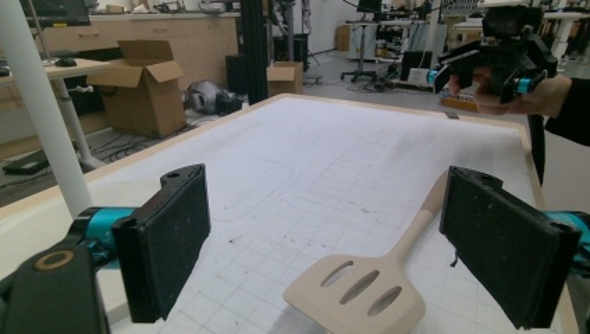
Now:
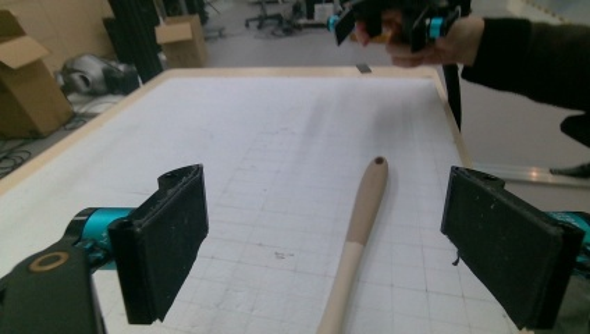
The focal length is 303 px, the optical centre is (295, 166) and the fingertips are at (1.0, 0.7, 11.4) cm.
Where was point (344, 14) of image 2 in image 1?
[443, 69]
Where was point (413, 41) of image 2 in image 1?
[503, 94]
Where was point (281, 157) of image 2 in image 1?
[373, 158]
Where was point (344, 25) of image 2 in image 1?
[442, 77]
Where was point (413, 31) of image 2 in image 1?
[504, 87]
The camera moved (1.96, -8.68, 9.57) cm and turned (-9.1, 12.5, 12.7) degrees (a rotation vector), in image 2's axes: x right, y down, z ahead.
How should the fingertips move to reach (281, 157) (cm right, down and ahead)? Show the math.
In image 1: (373, 158)
Lens distortion: small
With the camera's turn undone = (373, 158) rotated by (9.1, -12.5, -12.7) degrees = (298, 101)
Disparity in y = 101 - 157 = -56 px
Pixels from centre = 101 - 166 = -65 px
Depth = (focal length * move down - pixels from centre * move ahead) / disparity = (303 * (-8.68) - (-65) * 9.57) / (-56) = (-2630.04 - (-622.05)) / (-56) = -2007.99 / (-56) = 35.9 cm
Right of the camera = (x - centre x) * depth / focal length = (281 - 295) * 35.9 / 303 = -1.7 cm
Down from the camera = (y - centre y) * depth / focal length = (157 - 166) * 35.9 / 303 = -1.1 cm
Offset = (right, down, depth) - fingertips = (-1.7, -1.1, 35.9) - (1.0, 0.7, 11.4) = (-2.7, -1.8, 24.5) cm
Between the fingers? no
